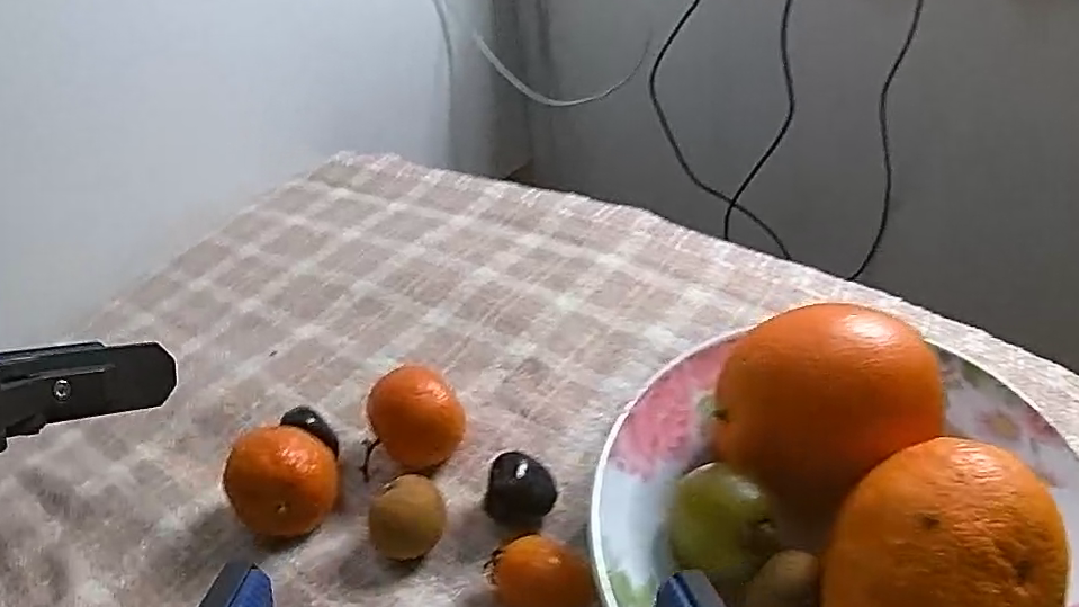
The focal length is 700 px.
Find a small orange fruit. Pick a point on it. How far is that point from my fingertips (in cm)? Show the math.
Where the fingertips would meet: pixel (463, 591), depth ≈ 12.9 cm
Small orange fruit: pixel (281, 478), depth ≈ 22.4 cm
Forward = object depth − fingertip depth = 22.4 − 12.9 = 9.5 cm
Right of the fingertips ≈ -5.9 cm
Down from the fingertips ≈ -1.1 cm
Straight-line distance = √(forward² + right² + down²) = √(9.5² + (-5.9)² + (-1.1)²) = 11.2 cm
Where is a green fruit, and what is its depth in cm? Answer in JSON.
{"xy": [719, 524], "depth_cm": 17.5}
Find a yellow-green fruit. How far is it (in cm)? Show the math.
Location: (406, 519)
Edge pixels: (394, 480), (420, 558)
Span in the image = √((420 − 394)² + (558 − 480)²) = 82 px
True span ≈ 2.6 cm
Distance = focal length × true span / span in the image = 700 × 2.6 / 82 = 22.2 cm
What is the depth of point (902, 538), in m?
0.134
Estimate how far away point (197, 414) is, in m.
0.293
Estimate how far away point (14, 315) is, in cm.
36.3
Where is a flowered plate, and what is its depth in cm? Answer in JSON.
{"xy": [656, 443], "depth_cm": 21.5}
